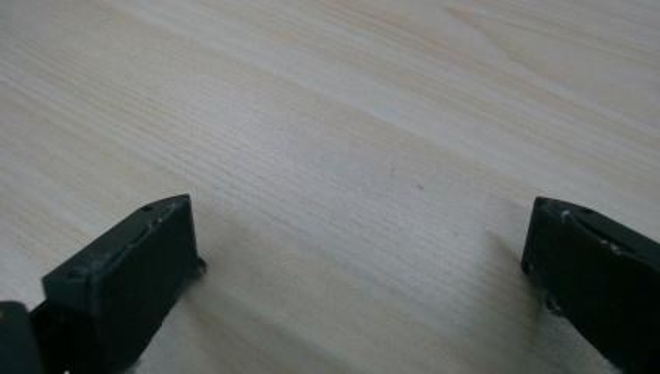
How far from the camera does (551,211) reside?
0.249 ft

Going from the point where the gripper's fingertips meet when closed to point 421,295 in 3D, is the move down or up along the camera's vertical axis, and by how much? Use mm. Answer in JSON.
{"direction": "down", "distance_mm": 25}

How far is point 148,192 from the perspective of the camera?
11.1 centimetres

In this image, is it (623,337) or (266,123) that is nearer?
(623,337)

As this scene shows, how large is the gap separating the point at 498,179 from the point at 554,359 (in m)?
0.05

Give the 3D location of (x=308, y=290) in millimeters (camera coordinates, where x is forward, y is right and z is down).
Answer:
(97, -6, 30)

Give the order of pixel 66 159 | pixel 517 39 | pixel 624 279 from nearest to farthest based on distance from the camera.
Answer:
pixel 624 279
pixel 66 159
pixel 517 39

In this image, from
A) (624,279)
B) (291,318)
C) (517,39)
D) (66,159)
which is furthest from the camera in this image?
(517,39)

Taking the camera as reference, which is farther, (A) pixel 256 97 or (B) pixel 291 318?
(A) pixel 256 97

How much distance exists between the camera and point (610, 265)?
2.44 inches

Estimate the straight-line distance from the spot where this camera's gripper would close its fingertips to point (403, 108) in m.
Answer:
0.04

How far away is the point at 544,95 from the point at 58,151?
0.587 ft

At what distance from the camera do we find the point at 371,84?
13.1cm

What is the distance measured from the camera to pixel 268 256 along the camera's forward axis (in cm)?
10.2

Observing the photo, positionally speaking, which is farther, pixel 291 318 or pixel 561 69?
pixel 561 69

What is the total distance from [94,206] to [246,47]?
8.2 cm

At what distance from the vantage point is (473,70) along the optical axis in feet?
0.44

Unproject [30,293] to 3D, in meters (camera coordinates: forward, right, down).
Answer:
(0.097, -0.086, 0.031)

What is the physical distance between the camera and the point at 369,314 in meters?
0.10

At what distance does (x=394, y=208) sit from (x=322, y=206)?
0.075 ft

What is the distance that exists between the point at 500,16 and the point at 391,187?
0.10 metres

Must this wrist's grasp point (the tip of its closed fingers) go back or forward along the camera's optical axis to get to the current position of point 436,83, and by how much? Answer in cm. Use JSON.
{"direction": "forward", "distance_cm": 1.9}

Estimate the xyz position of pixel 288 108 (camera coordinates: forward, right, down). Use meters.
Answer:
(0.126, -0.015, -0.029)

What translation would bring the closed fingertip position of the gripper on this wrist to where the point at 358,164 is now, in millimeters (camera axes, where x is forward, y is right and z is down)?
(3, 1, -14)

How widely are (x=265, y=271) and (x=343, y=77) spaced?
0.260 feet

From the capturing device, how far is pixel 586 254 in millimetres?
67

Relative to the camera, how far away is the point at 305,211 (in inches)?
4.25
